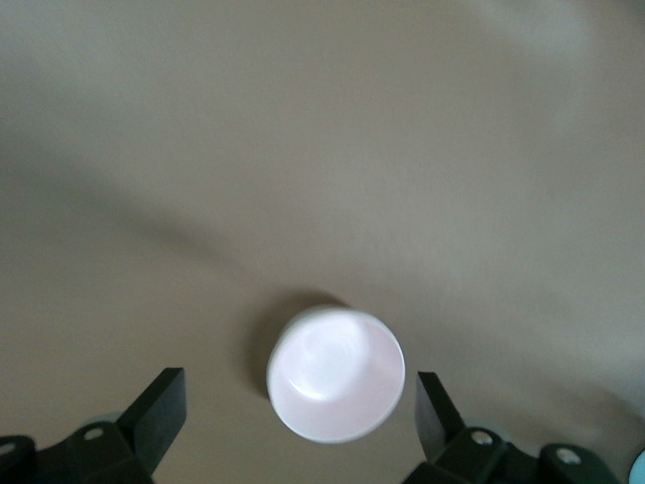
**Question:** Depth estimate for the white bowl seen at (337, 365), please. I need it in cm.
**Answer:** 35.3 cm

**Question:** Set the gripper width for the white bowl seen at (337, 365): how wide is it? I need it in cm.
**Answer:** 11.9 cm

